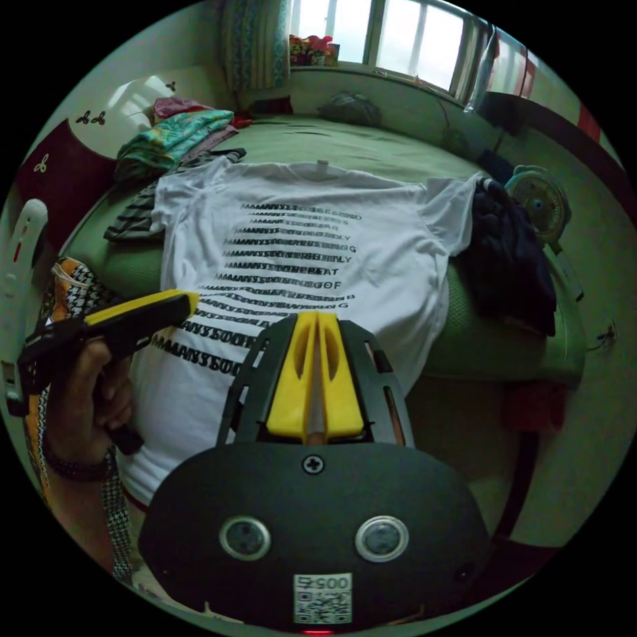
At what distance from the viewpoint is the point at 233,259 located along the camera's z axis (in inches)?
13.02

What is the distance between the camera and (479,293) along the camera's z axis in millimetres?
259

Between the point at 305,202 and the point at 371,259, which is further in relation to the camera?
the point at 305,202

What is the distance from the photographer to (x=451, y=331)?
29.4 cm

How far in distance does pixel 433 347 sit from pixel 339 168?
1.603 ft

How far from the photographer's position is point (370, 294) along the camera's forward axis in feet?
0.978

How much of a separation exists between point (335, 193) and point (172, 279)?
41.0cm

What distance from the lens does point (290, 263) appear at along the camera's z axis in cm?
32.3

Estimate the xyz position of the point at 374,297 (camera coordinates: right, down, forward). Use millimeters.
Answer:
(89, -34, 295)

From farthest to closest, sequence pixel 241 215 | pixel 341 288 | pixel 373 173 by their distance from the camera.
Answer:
pixel 373 173, pixel 241 215, pixel 341 288

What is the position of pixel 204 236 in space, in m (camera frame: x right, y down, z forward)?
(-0.244, -0.175, 0.345)

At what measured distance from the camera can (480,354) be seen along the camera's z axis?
301 millimetres

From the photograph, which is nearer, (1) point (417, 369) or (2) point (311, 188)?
(1) point (417, 369)

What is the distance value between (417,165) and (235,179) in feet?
2.327

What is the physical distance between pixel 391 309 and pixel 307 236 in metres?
0.205

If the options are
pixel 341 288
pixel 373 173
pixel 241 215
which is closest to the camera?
pixel 341 288

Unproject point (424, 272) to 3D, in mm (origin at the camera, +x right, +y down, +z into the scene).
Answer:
(193, -84, 310)

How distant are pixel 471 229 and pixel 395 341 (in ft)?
0.899

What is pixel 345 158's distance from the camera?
0.522m

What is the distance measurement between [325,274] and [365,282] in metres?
0.068

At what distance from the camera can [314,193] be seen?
40.2 cm

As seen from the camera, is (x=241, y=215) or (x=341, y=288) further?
(x=241, y=215)

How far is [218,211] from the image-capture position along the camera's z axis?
37.3cm
